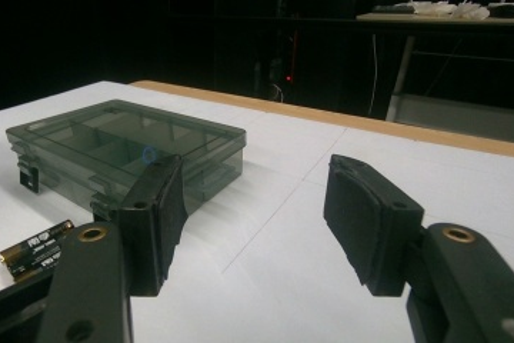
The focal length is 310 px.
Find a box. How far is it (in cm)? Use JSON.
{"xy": [76, 153], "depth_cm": 24.9}
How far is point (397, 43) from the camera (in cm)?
144.0
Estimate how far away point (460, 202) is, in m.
0.265
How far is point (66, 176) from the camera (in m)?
0.253
